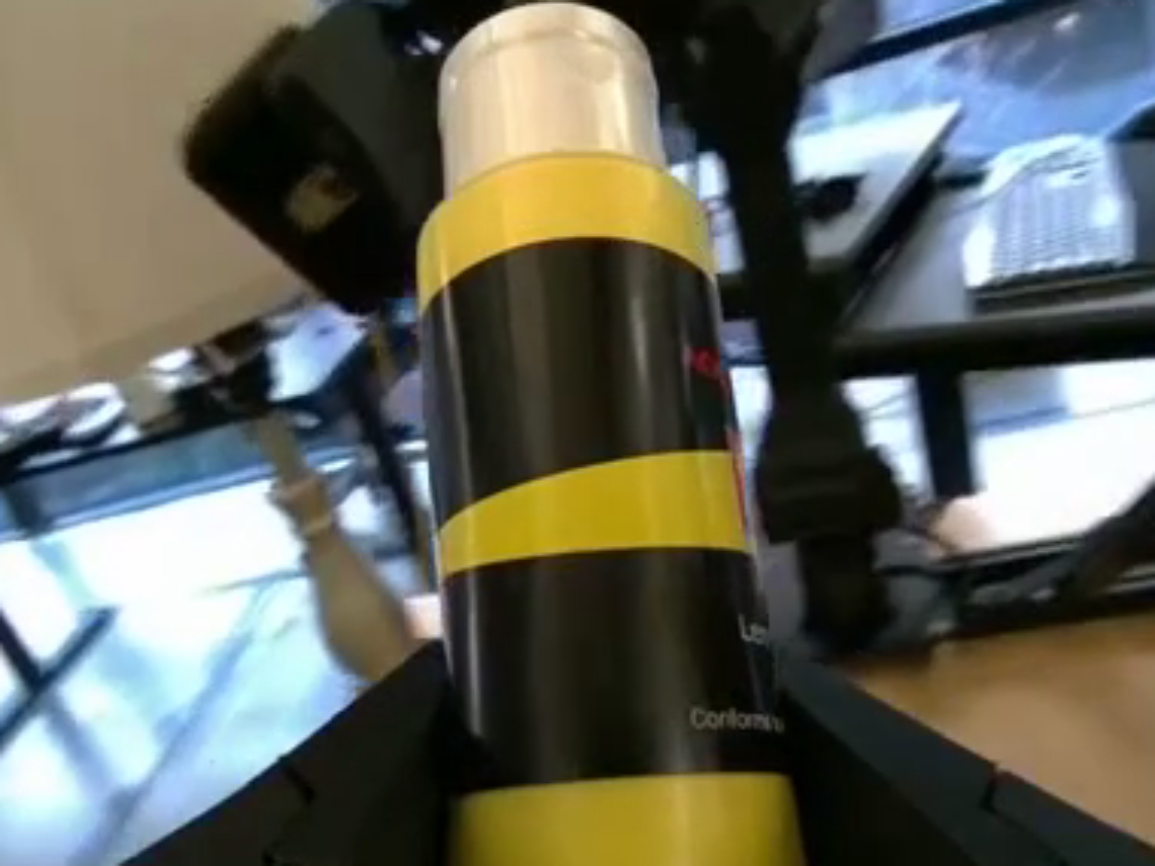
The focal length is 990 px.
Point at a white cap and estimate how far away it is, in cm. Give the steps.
Location: (545, 74)
Endpoints: (439, 103), (651, 78)
Apparent size = √((651 - 439)² + (103 - 78)²) = 213 px
Physical size ≈ 2.4 cm
Distance from the camera = focal length · physical size / apparent size = 990 · 2.4 / 213 = 11.2 cm
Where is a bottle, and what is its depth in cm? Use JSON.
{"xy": [627, 858], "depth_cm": 7.9}
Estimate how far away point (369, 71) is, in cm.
19.8
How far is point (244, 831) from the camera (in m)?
0.06
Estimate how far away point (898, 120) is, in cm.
139.5
